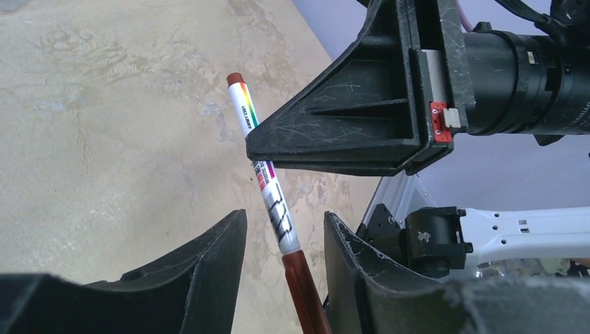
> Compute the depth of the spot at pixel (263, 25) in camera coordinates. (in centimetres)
50.8 centimetres
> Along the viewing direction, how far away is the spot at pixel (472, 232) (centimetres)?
36.6 centimetres
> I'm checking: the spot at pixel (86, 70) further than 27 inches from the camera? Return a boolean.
false
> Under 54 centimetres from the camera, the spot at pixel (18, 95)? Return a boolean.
true
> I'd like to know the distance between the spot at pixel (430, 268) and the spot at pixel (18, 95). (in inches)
18.2 inches
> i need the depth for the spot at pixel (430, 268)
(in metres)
0.382 metres
